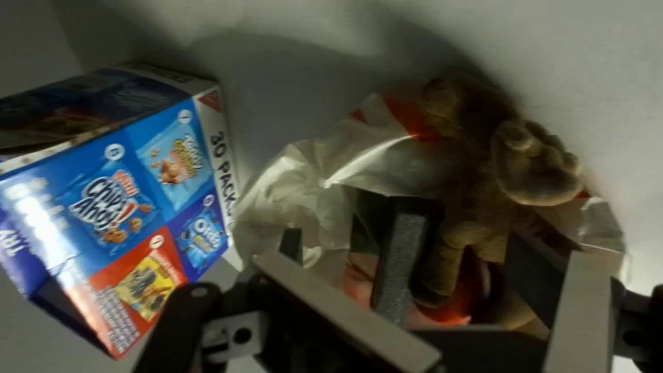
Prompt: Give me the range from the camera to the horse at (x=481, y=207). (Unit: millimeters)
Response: ~271 mm

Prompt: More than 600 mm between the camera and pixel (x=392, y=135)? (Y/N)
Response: N

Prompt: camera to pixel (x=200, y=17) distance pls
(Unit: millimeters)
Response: ~397 mm

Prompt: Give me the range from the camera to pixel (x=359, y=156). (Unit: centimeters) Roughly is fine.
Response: ~30 cm

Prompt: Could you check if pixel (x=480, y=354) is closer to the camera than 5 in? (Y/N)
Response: Y

